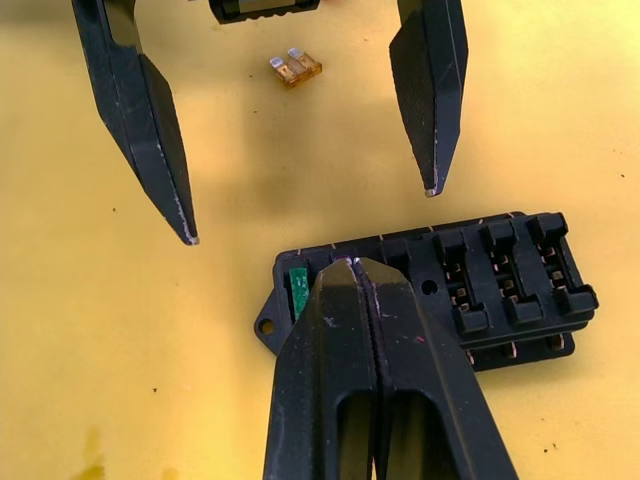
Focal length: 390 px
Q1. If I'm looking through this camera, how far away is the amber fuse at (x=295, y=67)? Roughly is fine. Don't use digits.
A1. One hundred sixty-six millimetres.

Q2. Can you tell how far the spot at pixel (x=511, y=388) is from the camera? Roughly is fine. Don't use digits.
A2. One hundred twenty-eight millimetres.

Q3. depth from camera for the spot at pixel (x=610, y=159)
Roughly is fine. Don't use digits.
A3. One hundred fifty-seven millimetres.

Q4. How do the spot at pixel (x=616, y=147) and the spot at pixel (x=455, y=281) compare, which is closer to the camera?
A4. The spot at pixel (x=455, y=281).

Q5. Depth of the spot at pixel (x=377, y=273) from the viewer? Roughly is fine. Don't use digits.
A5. Ninety-one millimetres.

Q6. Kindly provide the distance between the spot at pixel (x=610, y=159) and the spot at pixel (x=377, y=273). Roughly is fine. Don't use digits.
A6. One hundred thirty-two millimetres.

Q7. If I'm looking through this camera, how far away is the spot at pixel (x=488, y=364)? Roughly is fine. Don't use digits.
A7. One hundred twenty millimetres.

